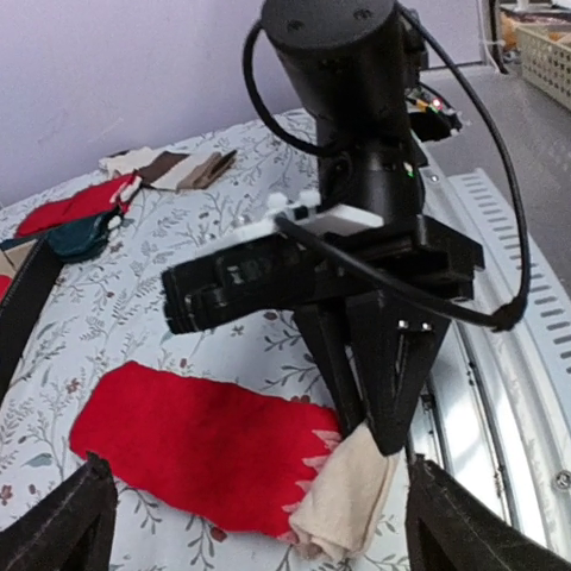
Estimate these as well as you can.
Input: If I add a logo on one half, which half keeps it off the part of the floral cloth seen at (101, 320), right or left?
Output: right
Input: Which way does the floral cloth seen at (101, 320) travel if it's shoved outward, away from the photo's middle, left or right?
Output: left
